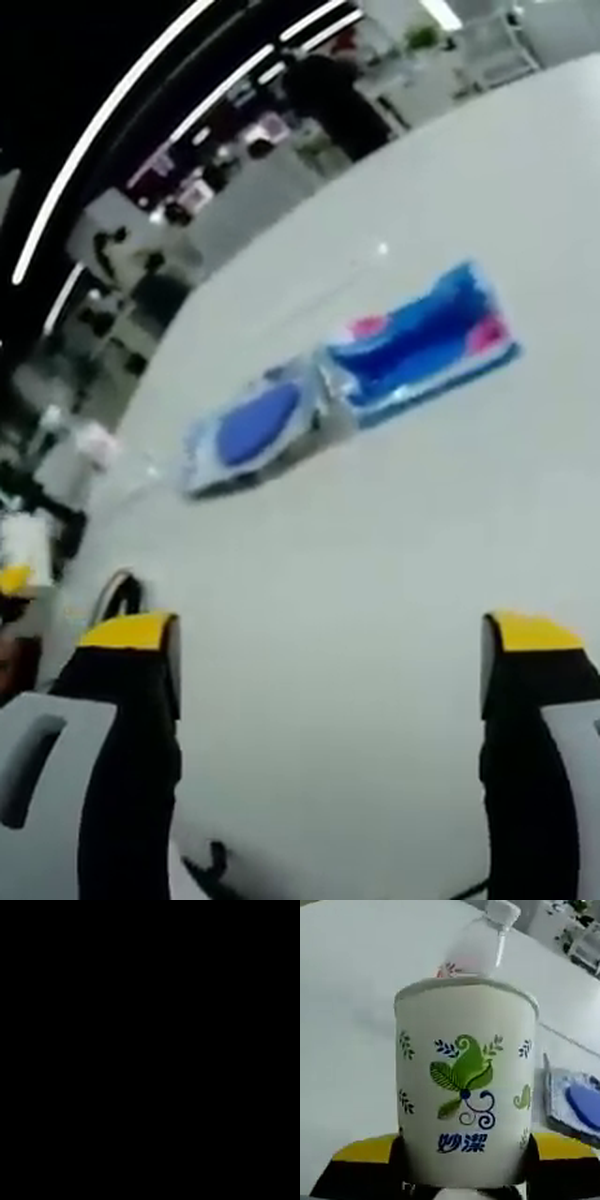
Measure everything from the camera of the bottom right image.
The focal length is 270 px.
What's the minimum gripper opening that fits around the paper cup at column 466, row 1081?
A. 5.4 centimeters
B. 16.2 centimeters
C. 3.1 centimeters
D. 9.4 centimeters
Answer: A.
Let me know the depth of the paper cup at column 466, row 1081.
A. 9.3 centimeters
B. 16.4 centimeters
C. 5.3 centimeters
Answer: A.
